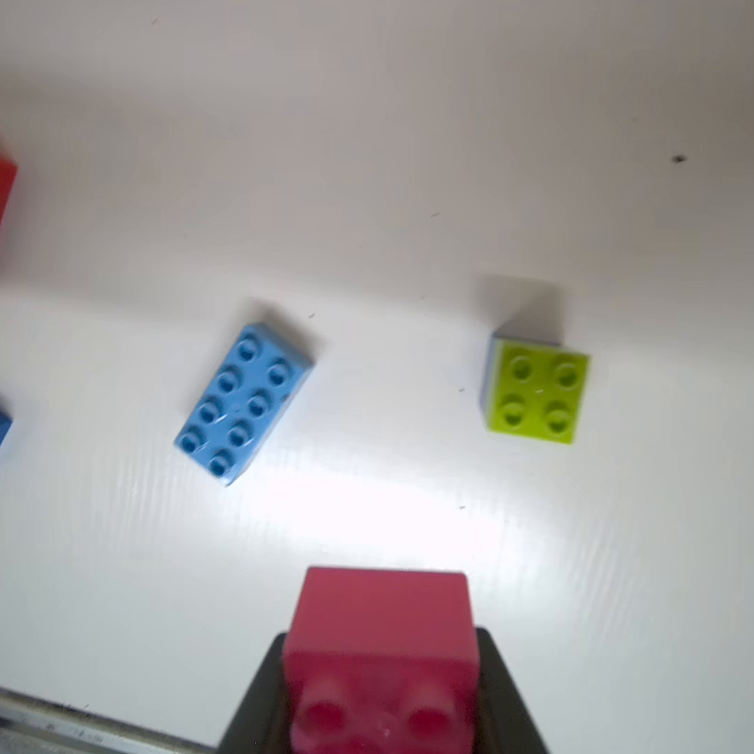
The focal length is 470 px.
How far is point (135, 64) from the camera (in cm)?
20.9
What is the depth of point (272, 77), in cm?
20.4
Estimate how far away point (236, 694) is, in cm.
25.4
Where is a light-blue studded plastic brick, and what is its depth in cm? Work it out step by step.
Location: (262, 372)
Opposite edges: (201, 465), (284, 339)
Apparent size = √((284 - 201)² + (465 - 339)²) = 151 px
Physical size ≈ 6.7 cm
Depth = focal length · physical size / apparent size = 470 · 6.7 / 151 = 20.9 cm
